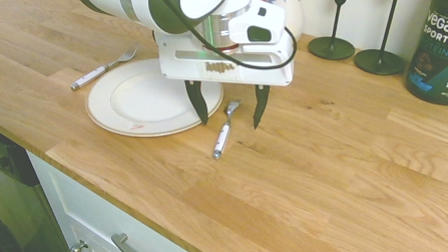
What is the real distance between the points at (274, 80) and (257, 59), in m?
0.040
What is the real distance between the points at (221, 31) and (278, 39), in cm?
7.2
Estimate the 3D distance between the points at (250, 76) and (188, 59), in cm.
9.3
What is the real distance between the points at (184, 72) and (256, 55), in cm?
11.5
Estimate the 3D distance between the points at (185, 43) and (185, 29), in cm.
13.0
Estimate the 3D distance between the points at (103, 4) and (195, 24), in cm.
11.3
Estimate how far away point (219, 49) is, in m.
0.530
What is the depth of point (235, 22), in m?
0.490
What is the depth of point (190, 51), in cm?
56.3
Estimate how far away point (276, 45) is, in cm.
51.2
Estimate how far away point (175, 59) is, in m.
0.576
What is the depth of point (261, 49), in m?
0.521
